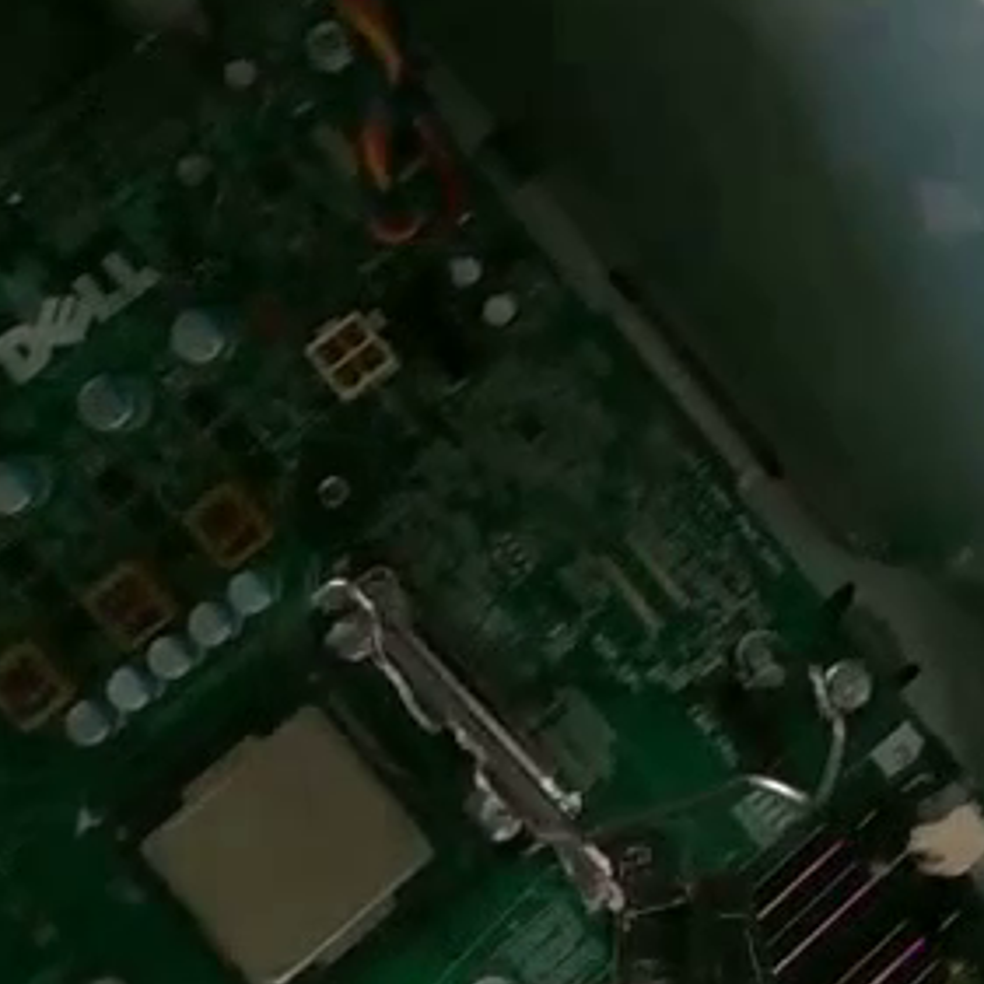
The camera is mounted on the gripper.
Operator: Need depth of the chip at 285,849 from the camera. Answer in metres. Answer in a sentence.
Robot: The range from the camera to the chip at 285,849 is 0.207 metres.
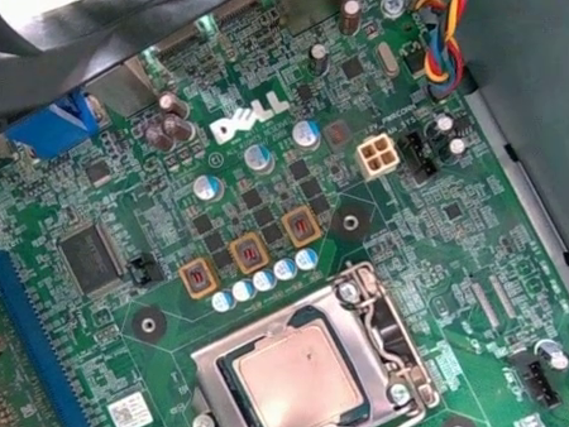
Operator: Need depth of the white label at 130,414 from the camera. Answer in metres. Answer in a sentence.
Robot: The range from the camera to the white label at 130,414 is 0.170 metres.
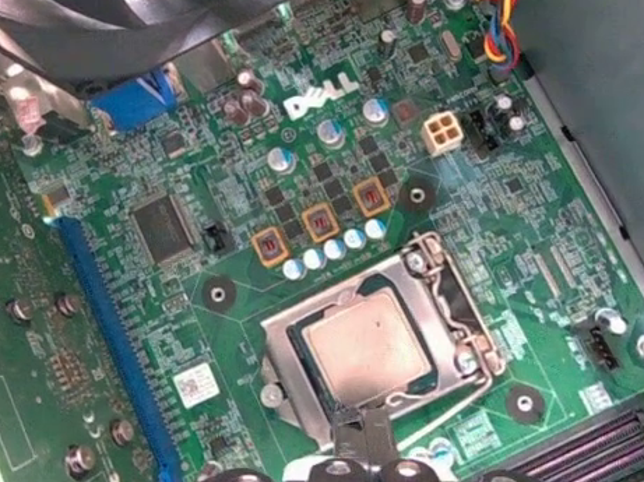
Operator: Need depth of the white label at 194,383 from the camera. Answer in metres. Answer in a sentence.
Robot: The range from the camera to the white label at 194,383 is 0.186 metres.
